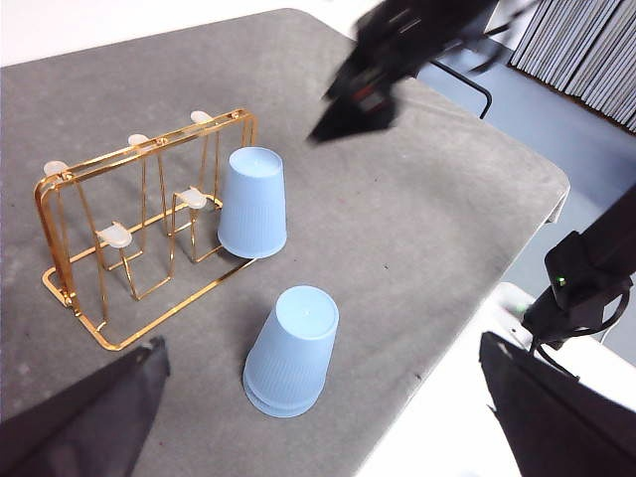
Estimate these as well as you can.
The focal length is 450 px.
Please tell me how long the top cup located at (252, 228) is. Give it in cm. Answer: 13.2
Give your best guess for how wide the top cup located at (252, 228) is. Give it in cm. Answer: 6.8
